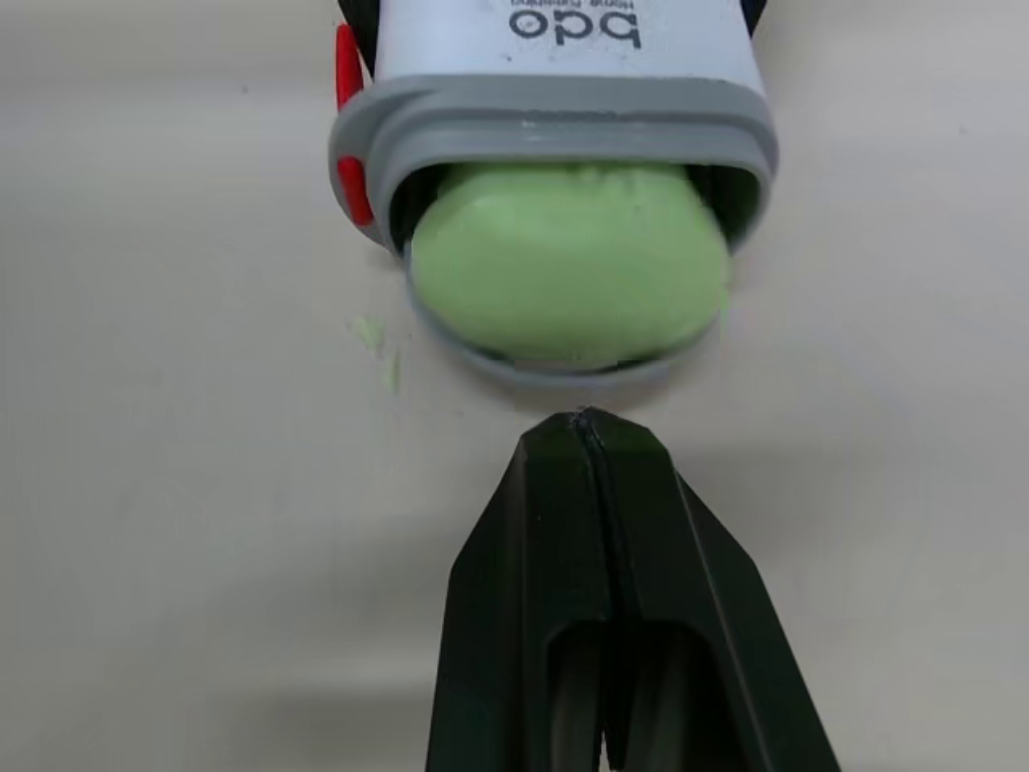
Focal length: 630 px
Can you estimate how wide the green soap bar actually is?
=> approx. 3.3 centimeters
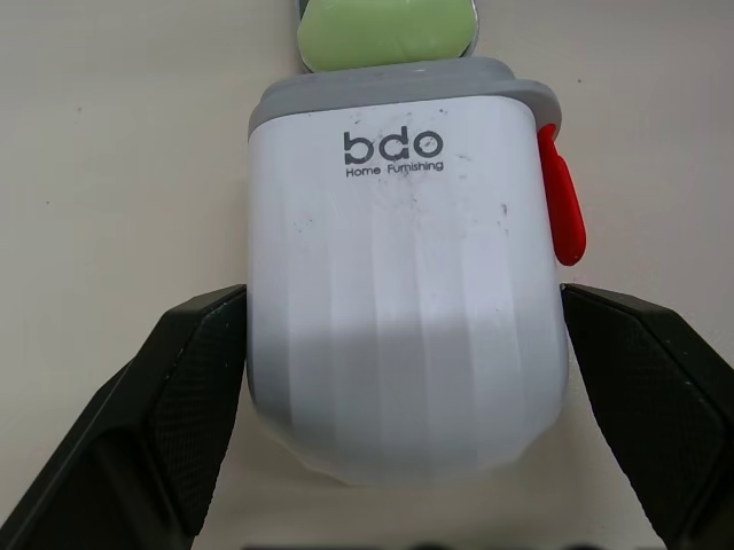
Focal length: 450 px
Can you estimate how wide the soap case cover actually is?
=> approx. 5.8 centimeters
